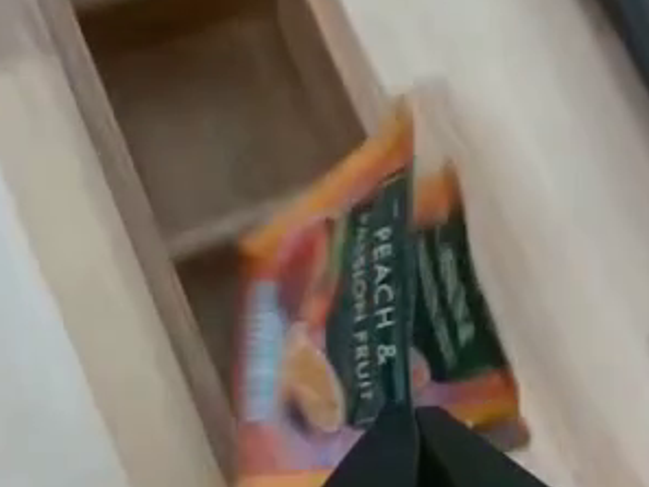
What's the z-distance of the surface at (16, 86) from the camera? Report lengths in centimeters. About 25cm from the camera.
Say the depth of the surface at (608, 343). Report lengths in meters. I'd say 0.24m.
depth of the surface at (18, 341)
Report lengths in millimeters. Roughly 224mm.
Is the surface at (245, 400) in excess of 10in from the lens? no
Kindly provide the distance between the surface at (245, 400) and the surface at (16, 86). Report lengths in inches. 6in
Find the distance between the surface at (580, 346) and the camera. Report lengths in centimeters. About 24cm from the camera.
